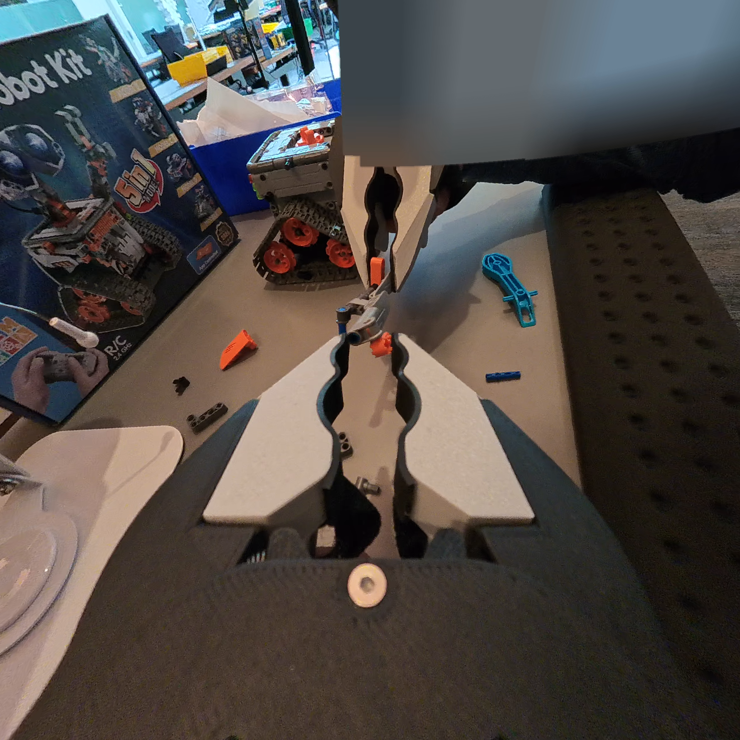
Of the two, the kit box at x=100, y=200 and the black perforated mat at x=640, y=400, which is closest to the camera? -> the black perforated mat
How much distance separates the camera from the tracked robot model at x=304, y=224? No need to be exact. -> 320 mm
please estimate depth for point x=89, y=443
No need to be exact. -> 271 mm
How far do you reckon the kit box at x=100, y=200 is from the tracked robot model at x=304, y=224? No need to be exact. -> 194 mm
